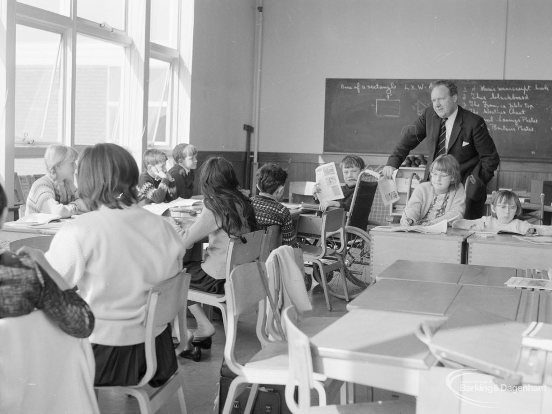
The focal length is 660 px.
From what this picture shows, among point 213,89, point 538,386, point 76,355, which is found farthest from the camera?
point 213,89

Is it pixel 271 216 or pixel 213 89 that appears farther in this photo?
pixel 213 89

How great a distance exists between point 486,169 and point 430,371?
11.3 feet

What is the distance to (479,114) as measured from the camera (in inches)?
344

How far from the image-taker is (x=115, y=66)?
6805 millimetres

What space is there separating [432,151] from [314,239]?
5.72ft

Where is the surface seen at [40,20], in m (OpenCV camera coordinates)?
(-1.97, -1.56, 5.52)

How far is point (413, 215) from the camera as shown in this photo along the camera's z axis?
14.8ft

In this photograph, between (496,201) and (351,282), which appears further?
(351,282)

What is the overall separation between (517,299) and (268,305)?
910mm

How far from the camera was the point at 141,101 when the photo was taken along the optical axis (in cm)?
702

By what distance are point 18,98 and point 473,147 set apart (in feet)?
11.9

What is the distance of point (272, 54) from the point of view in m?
9.69

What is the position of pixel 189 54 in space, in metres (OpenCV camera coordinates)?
(-1.02, -1.81, 7.83)

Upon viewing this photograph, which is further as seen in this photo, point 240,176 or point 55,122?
point 240,176

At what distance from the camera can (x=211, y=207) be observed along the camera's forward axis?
355cm

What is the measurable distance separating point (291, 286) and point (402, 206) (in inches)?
249

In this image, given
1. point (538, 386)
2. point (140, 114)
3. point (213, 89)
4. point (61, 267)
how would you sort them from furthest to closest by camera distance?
point (213, 89)
point (140, 114)
point (61, 267)
point (538, 386)

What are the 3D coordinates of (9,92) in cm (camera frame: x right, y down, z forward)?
(-204, -88, 506)

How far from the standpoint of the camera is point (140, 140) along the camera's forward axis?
7044 mm

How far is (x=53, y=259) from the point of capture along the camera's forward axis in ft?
6.78

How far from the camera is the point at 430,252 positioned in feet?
12.3

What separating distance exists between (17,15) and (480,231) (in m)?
3.93
